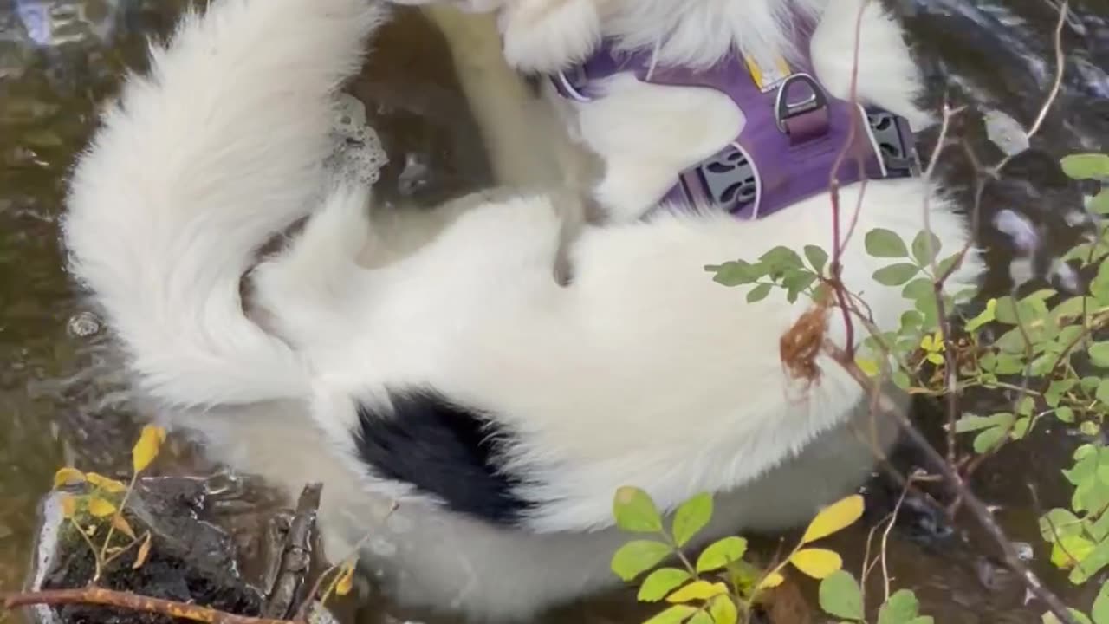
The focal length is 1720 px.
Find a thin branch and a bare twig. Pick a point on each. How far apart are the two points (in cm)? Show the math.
Thin branch: at (335, 568), depth ~ 119.0 cm
Bare twig: at (295, 554), depth ~ 120.4 cm
Difference in the image plane ~ 3.0 cm
Depth difference = 120.4 - 119.0 = 1.4 cm
Straight-line distance = sqrt(difference in the image plane**2 + depth difference**2) = sqrt(3.0**2 + 1.4**2) = 3.3 cm
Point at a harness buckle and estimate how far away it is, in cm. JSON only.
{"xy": [894, 143], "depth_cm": 129.6}
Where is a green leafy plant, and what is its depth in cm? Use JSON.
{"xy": [109, 505], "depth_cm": 109.4}
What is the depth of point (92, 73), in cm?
154.9
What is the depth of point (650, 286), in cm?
125.3
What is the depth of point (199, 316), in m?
1.244
